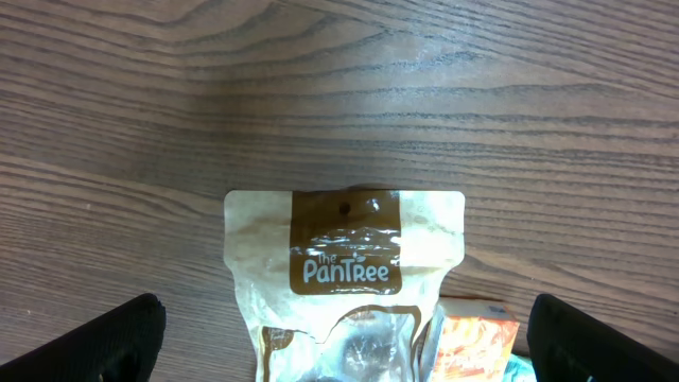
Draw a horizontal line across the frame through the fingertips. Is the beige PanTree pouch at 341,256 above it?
yes

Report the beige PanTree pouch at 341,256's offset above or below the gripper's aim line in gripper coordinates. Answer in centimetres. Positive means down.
6

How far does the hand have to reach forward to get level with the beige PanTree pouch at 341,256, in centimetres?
10

